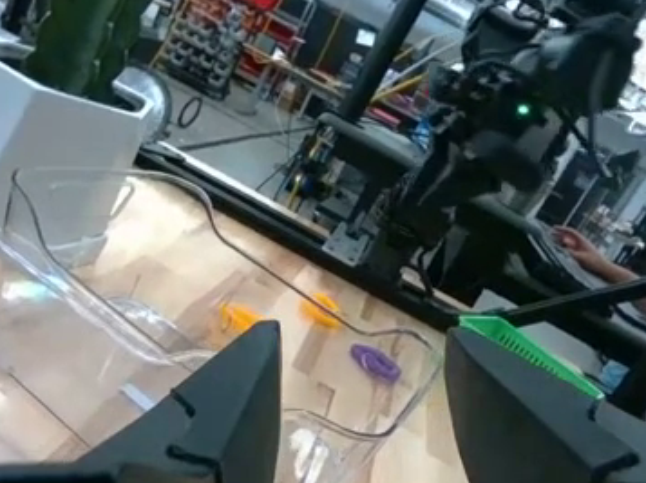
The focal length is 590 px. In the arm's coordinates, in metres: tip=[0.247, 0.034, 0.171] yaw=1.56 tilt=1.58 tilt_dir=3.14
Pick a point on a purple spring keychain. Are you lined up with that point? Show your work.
Purple spring keychain: pixel (375, 362)
Going straight down, the gripper lands: below the picture
Offset right in the picture: about 0.122 m
Offset up in the picture: about 0.346 m
Picture right, in the arm's axes = (cos(yaw), sin(yaw)) = (cos(1.56), sin(1.56)) = (0.011, 1.000)
Picture up, in the arm's axes = (-sin(yaw), cos(yaw)) = (-1.000, 0.011)
Move = offset right * picture right + offset up * picture up = 0.122 * (0.011, 1.000) + 0.346 * (-1.000, 0.011) = (-0.345, 0.126) m
Target = tip + move = (0.247, 0.034) + (-0.345, 0.126) = (-0.098, 0.160) m
Length of the move = sqrt((-0.345)^2 + 0.126^2) = 0.367 m
Lined up (within 0.02 m)? 0.367 >= 0.02, so no
